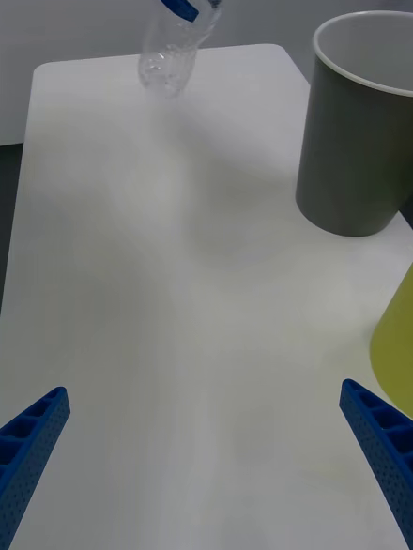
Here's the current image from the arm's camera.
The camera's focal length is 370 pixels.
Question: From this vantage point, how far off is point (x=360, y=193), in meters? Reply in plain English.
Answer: Point (x=360, y=193) sits 0.482 m from the camera.

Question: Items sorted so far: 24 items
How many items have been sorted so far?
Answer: So far, 24 items have been sorted.

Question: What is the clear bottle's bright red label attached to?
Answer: The bottle's label is blue, not red.

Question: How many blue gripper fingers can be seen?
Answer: Two

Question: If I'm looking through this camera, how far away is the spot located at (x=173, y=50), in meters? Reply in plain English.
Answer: Measured from the camera, the spot located at (x=173, y=50) is 0.409 m away.

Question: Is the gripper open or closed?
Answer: Open

